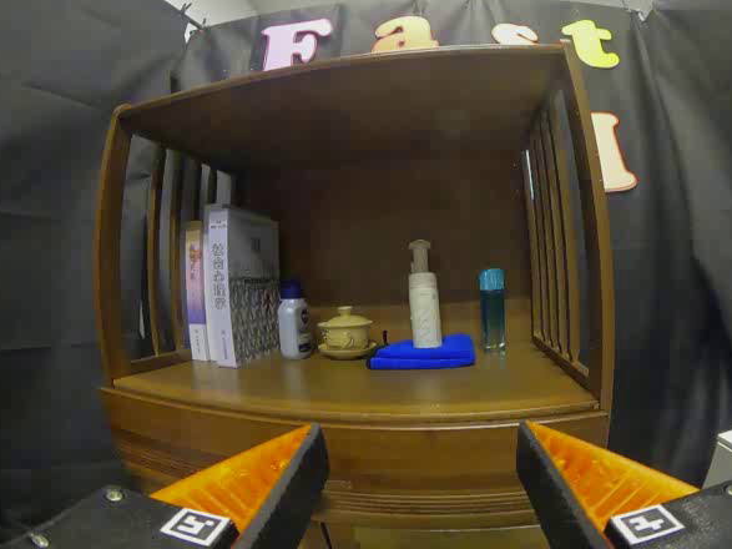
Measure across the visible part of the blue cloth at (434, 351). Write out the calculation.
Real size ≈ 13.9 cm
Edges: (371, 358), (474, 348)
Size in pixels = sqrt((474 - 371)^2 + (358 - 348)^2) = 103 px
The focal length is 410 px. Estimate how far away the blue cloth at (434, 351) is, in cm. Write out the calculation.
Depth = focal length * real size / size in pixels = 410 * 13.9 / 103 = 55.3 cm
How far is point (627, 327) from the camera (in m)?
1.134
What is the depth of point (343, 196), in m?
0.727
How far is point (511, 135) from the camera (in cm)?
60.0
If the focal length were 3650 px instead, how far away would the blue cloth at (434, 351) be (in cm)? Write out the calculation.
Depth = focal length * real size / size in pixels = 3650 * 13.9 / 103 = 492.6 cm
